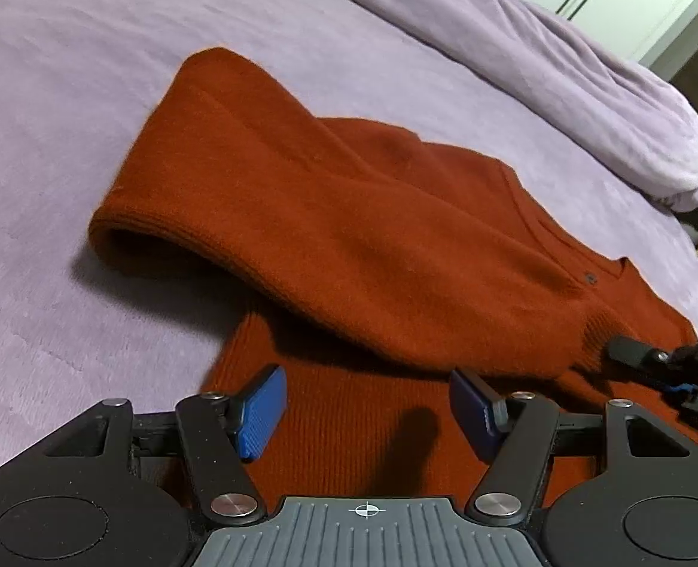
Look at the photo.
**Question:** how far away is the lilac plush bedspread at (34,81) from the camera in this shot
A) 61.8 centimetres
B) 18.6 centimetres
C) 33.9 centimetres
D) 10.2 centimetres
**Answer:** B)

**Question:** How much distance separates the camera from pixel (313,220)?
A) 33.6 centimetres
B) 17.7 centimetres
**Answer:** B)

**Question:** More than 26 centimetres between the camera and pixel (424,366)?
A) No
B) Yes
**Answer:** A)

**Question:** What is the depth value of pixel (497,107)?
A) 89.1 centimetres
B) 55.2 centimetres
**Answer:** B)

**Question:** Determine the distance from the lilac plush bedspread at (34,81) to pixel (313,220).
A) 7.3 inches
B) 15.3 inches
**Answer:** A)

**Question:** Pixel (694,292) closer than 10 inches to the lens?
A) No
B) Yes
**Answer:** A)

